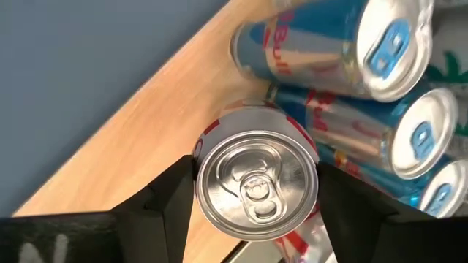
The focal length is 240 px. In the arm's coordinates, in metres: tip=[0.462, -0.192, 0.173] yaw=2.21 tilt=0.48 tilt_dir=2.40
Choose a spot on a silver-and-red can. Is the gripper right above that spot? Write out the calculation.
Silver-and-red can: at (256, 183)
Spot straight below the gripper: (257, 172)
Error right in the image ≈ -0.005 m
Error up in the image ≈ -0.001 m
Image right, in the arm's axes = (cos(yaw), sin(yaw)) = (cos(2.21), sin(2.21)) = (-0.597, 0.803)
Image up, in the arm's axes = (-sin(yaw), cos(yaw)) = (-0.803, -0.597)
Move = error right · image right + error up · image up = -0.005 · (-0.597, 0.803) + (-0.001) · (-0.803, -0.597) = (0.004, -0.003) m
Target = tip + move = (0.462, -0.192) + (0.004, -0.003) = (0.466, -0.195) m
Distance to move = √(0.004² + (-0.003)²) = 0.005 m
Lined up (within 0.02 m)? 0.005 < 0.02, so yes
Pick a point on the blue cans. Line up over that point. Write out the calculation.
Blue cans: at (365, 80)
Spot straight below the gripper: (257, 172)
Error right in the image ≈ 0.043 m
Error up in the image ≈ 0.041 m
Image right, in the arm's axes = (cos(yaw), sin(yaw)) = (cos(2.21), sin(2.21)) = (-0.597, 0.803)
Image up, in the arm's axes = (-sin(yaw), cos(yaw)) = (-0.803, -0.597)
Move = error right · image right + error up · image up = 0.043 · (-0.597, 0.803) + 0.041 · (-0.803, -0.597) = (-0.059, 0.010) m
Target = tip + move = (0.462, -0.192) + (-0.059, 0.010) = (0.403, -0.182) m
Distance to move = √((-0.059)² + 0.010²) = 0.060 m
Lined up before the move (within 0.02 m)? 0.060 ≥ 0.02, so no
